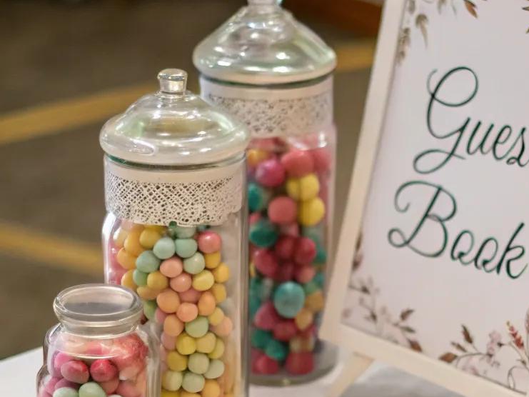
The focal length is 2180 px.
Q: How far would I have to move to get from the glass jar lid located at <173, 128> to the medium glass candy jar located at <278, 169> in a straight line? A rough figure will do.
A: about 15 centimetres
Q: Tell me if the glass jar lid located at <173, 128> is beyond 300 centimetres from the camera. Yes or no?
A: no
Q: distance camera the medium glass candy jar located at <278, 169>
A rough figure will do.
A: about 156 centimetres
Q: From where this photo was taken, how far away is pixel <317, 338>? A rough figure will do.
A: about 164 centimetres
